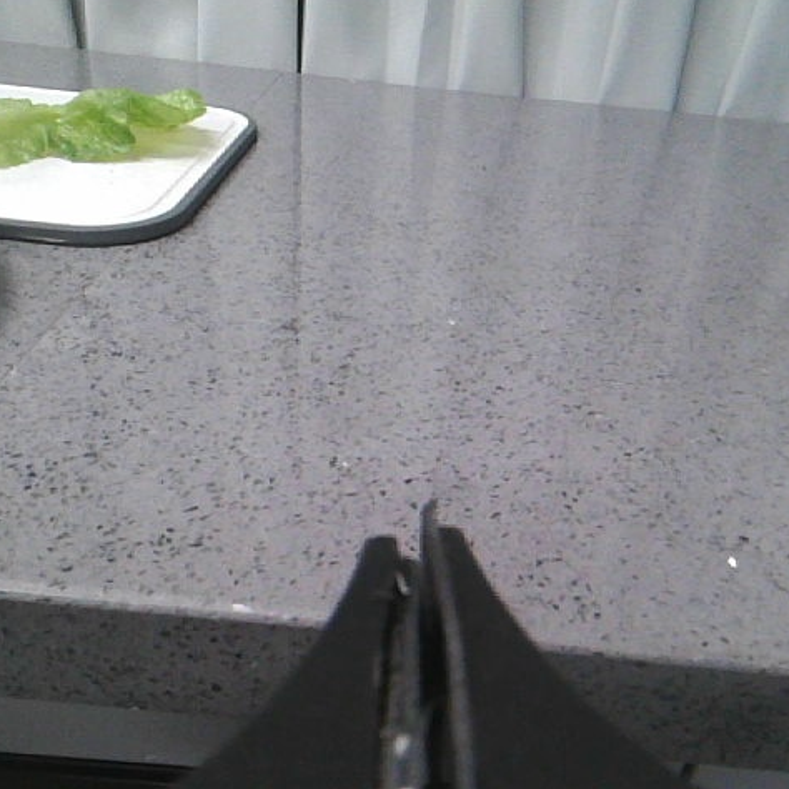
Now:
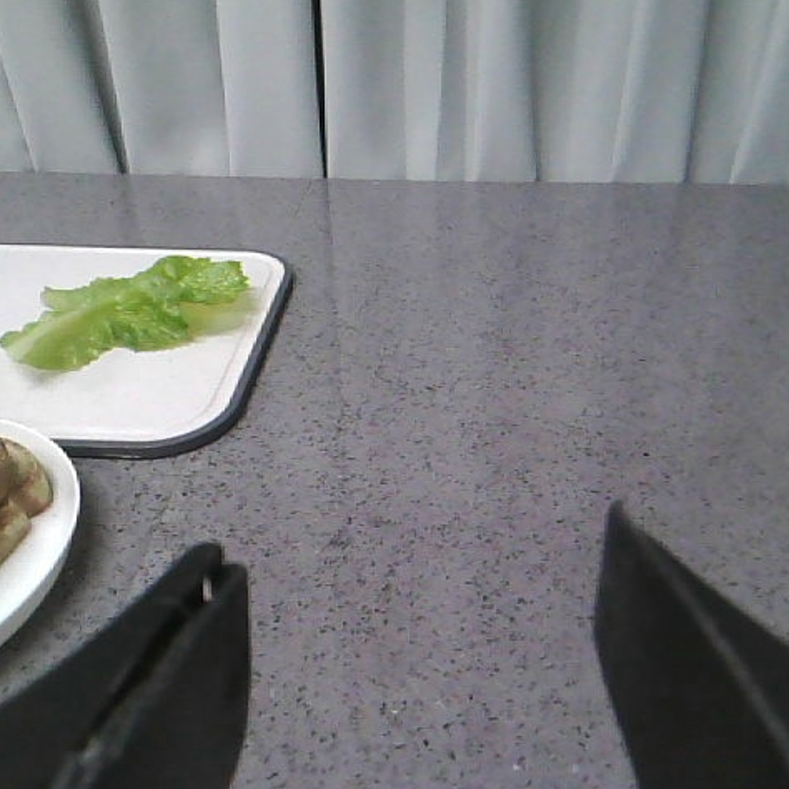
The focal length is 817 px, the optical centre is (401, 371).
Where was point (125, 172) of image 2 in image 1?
[83, 47]
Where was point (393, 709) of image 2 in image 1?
[345, 463]
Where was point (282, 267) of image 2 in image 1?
[245, 120]
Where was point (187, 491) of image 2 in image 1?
[117, 274]
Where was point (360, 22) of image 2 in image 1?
out of view
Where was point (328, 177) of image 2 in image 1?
[302, 72]
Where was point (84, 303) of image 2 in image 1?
[19, 107]
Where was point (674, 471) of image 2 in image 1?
[670, 305]
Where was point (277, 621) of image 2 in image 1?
[212, 383]
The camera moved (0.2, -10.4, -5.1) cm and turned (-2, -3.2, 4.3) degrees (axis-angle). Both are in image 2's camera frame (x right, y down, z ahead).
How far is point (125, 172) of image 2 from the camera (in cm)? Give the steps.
In image 1: (83, 47)
Lens distortion: small
Corrected for the turn = (83, 47) rotated by (2, 3.2, -4.3) degrees = (106, 44)
Shift in y = 44 - 172 = -128 px
Pixels from centre = 44 - 371 = -327 px
Depth = (focal length * move down - pixels from centre * move ahead) / shift = (817 * (-10.4) - (-327) * (-5.1)) / (-128) = (-8496.8 - 1667.7) / (-128) = -10164.5 / (-128) = 79.4 cm
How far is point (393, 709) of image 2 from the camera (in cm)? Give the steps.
In image 1: (345, 463)
Lens distortion: small
Corrected for the turn = (345, 463) rotated by (2, 3.2, -4.3) degrees = (397, 436)
Shift in y = 436 - 709 = -273 px
Pixels from centre = 436 - 371 = 65 px
Depth = (focal length * move down - pixels from centre * move ahead) / shift = (817 * (-10.4) - 65 * (-5.1)) / (-273) = (-8496.8 - (-331.5)) / (-273) = -8165.3 / (-273) = 29.9 cm
